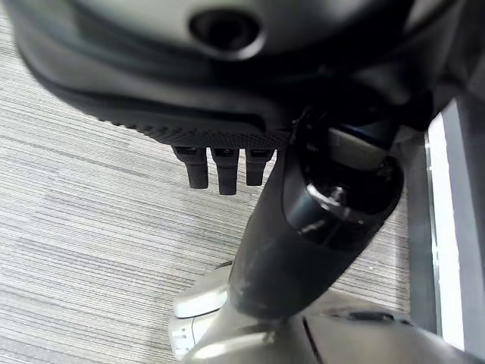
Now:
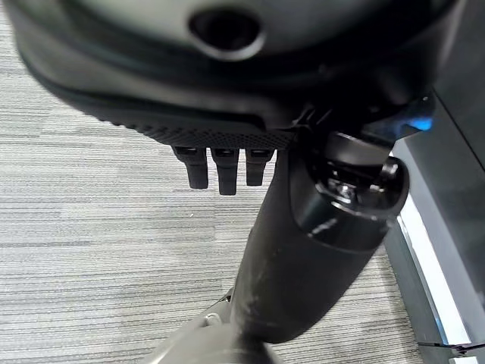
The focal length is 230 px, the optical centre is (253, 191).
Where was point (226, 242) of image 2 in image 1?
hidden
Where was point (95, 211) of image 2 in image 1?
[152, 152]
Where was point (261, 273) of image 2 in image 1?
on the gripper
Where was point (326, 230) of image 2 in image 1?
on the gripper
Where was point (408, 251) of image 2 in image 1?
[431, 273]
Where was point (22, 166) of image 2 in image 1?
hidden
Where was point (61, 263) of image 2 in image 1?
[118, 187]
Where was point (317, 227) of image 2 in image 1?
on the gripper
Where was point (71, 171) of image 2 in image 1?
hidden
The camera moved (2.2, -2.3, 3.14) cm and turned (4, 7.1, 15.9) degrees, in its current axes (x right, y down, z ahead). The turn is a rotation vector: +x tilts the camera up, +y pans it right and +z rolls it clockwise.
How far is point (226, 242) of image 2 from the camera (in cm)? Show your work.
In image 1: hidden, so can't triangulate
Depth by eye ≈ 58.9 cm
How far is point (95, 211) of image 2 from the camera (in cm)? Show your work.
In image 1: (152, 152)
Lens distortion: small
With the camera's turn undone = (152, 152) rotated by (-4, -7.1, -15.9) degrees = (112, 201)
Shift in x = 112 − 95 = 17 px
Pixels from centre = 112 − 253 = -141 px
Depth = (focal length × move right − pixels from centre × move ahead) ÷ shift = (230 × 2.2 − (-141) × 3.14) ÷ 17 = (506 − (-442.74)) ÷ 17 = 948.74 ÷ 17 = 55.8 cm
